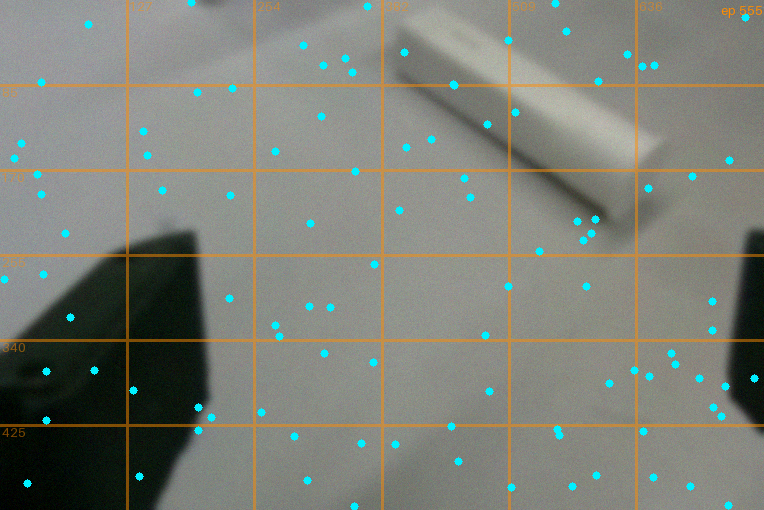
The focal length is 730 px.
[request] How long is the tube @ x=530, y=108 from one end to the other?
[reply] About 3.6 in.
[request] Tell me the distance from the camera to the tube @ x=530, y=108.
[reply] About 8.2 in.
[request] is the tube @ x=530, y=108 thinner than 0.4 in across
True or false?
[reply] False.
